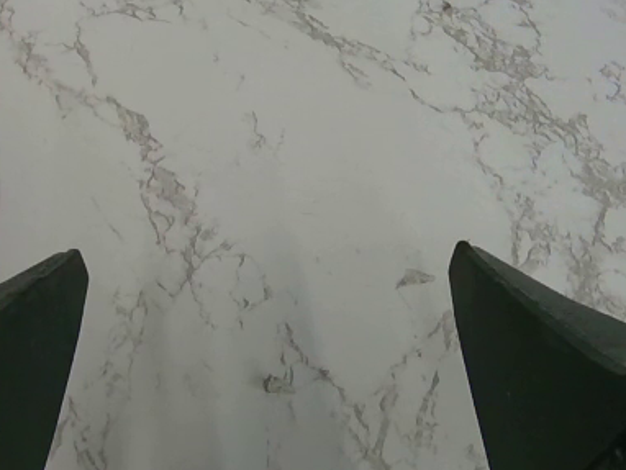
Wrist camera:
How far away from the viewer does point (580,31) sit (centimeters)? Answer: ~30.0 centimeters.
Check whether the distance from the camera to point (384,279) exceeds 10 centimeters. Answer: Yep.
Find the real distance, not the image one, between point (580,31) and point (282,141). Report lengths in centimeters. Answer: ~15.5 centimeters.
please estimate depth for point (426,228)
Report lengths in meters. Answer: ~0.247 meters.
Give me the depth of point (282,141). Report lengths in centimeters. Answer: ~25.8 centimeters.
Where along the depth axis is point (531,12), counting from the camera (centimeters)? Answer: ~30.3 centimeters.
